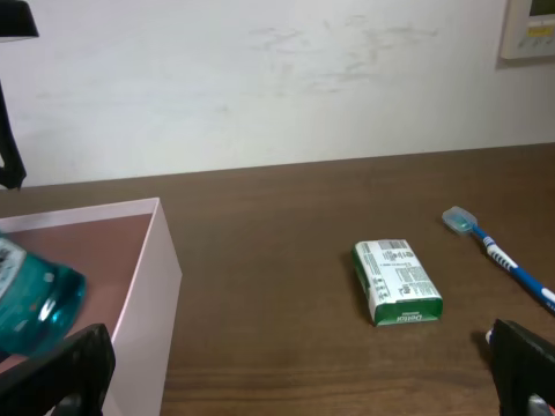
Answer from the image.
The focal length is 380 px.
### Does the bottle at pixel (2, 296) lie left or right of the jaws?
Left

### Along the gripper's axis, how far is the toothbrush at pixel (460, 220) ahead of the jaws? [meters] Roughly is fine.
0.31 m

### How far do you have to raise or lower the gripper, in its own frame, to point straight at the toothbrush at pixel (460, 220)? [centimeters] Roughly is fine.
Down 12 cm

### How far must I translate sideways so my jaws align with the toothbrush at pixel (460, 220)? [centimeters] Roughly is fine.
Right 19 cm

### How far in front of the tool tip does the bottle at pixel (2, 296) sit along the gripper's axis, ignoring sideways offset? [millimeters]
147 mm

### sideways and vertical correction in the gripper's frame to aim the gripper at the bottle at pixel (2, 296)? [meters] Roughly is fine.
Left 0.21 m, down 0.10 m

